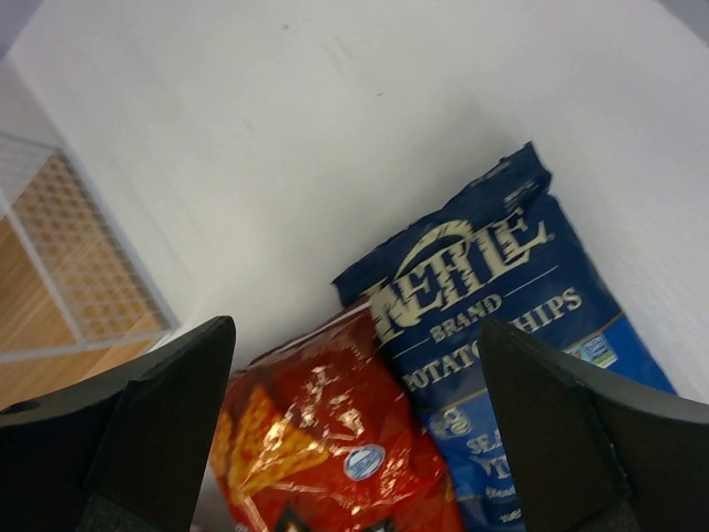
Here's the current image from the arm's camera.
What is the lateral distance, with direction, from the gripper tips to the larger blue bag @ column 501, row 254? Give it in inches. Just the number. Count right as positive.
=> 2.9
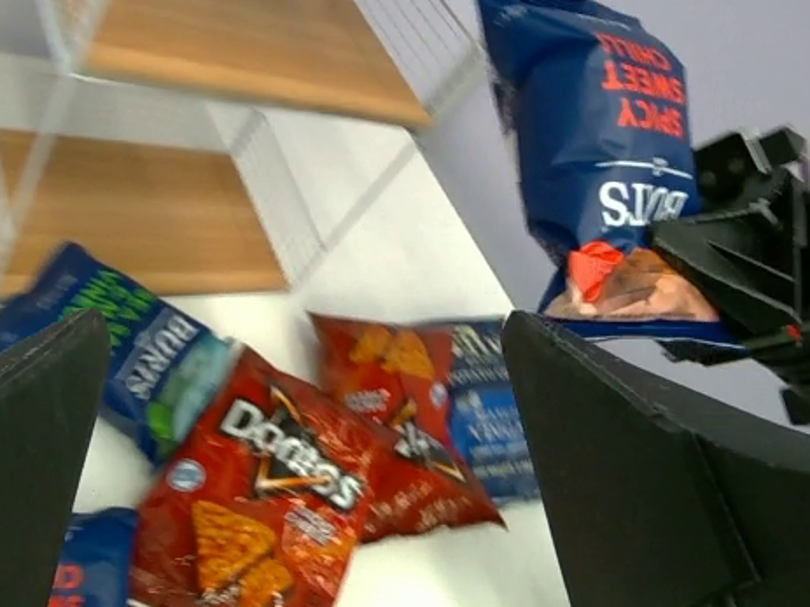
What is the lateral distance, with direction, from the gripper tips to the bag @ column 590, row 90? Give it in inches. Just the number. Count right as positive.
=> 4.7
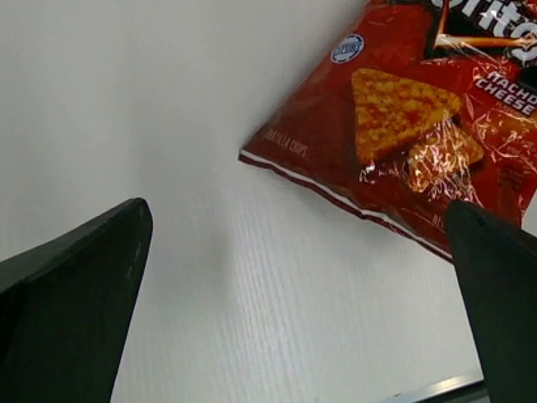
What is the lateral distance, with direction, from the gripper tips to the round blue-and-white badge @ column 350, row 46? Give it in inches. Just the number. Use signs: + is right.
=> 1.1
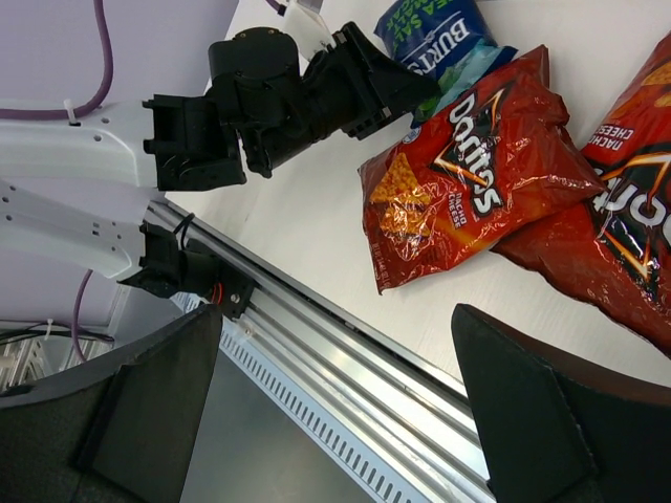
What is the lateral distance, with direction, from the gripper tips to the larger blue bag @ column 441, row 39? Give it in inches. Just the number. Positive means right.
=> 4.2
